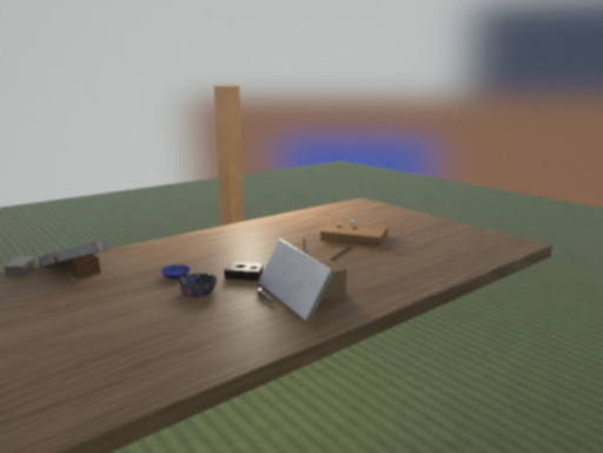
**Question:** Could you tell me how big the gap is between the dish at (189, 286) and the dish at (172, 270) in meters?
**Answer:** 0.031 m

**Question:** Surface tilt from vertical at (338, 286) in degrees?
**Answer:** 0 deg

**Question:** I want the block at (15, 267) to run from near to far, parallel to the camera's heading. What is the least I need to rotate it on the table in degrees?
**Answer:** 4 deg

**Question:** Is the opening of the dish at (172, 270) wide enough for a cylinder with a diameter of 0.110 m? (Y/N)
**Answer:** N

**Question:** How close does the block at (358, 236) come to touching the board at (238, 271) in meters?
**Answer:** 0.233 m

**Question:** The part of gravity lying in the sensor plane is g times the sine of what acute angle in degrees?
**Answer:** 74 deg

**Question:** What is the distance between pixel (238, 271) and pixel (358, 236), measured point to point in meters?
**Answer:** 0.320 m

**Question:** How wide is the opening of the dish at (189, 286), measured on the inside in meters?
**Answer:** 0.068 m

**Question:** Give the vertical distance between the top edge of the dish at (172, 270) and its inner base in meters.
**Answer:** 0.009 m

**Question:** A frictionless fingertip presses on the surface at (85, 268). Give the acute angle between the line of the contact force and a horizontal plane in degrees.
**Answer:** 1 deg

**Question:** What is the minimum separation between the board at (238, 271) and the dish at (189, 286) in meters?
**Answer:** 0.030 m

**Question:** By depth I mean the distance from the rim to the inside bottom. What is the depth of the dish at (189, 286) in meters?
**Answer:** 0.015 m

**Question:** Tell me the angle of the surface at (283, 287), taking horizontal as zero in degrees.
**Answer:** 59 deg

